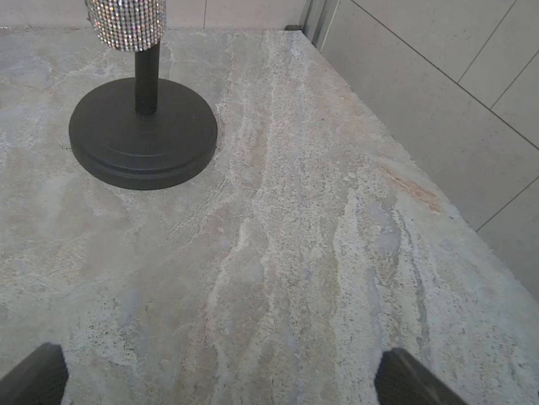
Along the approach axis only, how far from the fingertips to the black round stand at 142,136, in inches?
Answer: Approx. 6.6 inches
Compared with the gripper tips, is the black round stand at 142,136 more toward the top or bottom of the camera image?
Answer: Top
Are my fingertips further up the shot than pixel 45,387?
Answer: Yes
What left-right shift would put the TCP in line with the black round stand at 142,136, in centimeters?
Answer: 6.1 centimeters left
